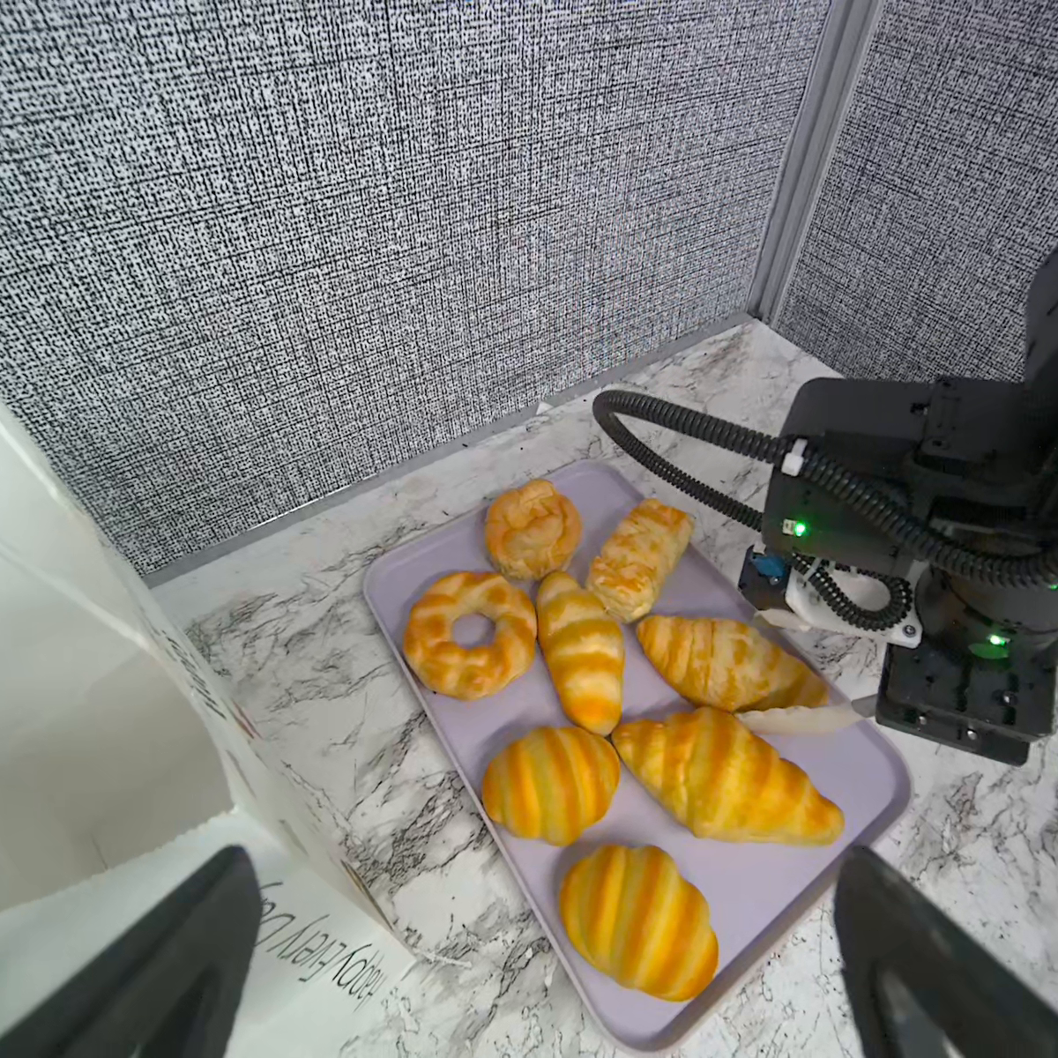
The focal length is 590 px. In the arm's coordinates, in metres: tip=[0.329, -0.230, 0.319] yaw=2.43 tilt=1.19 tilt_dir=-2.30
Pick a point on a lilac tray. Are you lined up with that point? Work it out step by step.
Lilac tray: at (767, 884)
Spot straight below the gripper: (520, 1039)
Offset right in the picture: about 0.158 m
Offset up in the picture: about 0.072 m
Picture right, in the arm's axes = (cos(yaw), sin(yaw)) = (cos(2.43), sin(2.43)) = (-0.757, 0.653)
Picture up, in the arm's axes = (-sin(yaw), cos(yaw)) = (-0.653, -0.757)
Move = offset right * picture right + offset up * picture up = 0.158 * (-0.757, 0.653) + 0.072 * (-0.653, -0.757) = (-0.167, 0.049) m
Target = tip + move = (0.329, -0.230) + (-0.167, 0.049) = (0.162, -0.181) m
Distance to move = sqrt((-0.167)^2 + 0.049^2) = 0.174 m
Lined up (within 0.02 m)? 0.174 >= 0.02, so no
